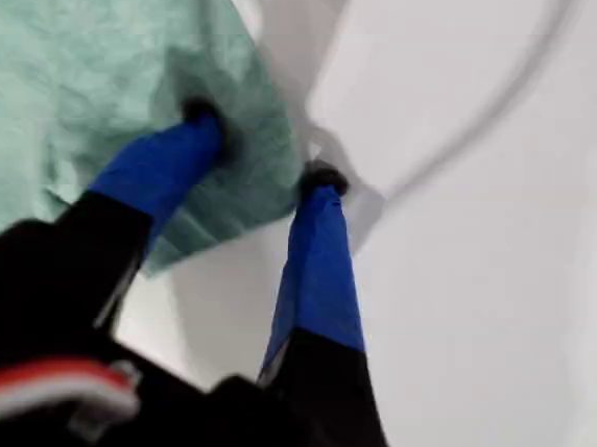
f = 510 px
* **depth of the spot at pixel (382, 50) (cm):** 16.6
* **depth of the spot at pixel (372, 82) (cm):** 17.2
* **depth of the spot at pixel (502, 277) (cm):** 19.8
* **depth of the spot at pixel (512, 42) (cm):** 15.8
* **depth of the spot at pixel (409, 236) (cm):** 19.8
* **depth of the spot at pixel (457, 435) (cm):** 24.6
